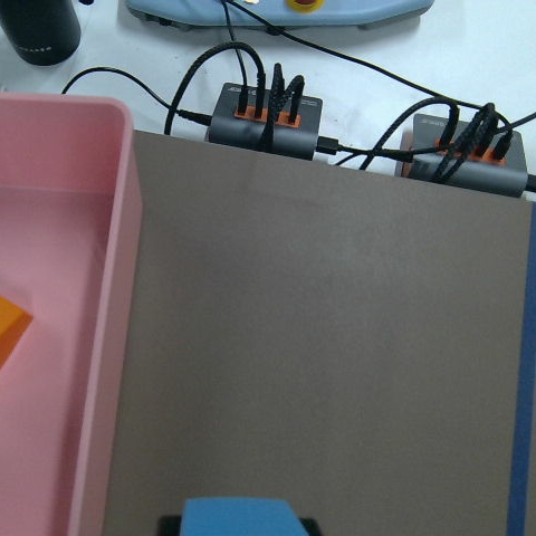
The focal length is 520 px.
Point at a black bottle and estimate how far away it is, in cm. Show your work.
Position in the image: (41, 28)
Edges: (5, 32), (79, 32)
Span in pixels = 79 − 5 = 74 px
True span ≈ 7.0 cm
Distance = focal length × true span ÷ span in pixels = 520 × 7.0 ÷ 74 = 49.2 cm
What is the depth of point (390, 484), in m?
0.302
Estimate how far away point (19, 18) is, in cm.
45.8
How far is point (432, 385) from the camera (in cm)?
31.6
